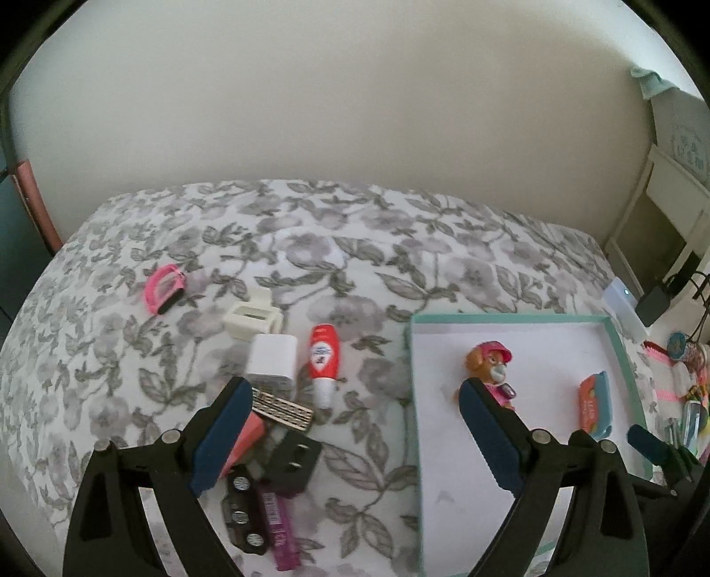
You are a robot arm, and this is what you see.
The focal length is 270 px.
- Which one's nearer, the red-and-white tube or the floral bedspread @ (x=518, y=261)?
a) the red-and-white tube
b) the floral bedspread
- a) the red-and-white tube
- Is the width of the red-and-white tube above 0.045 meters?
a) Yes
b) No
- b) No
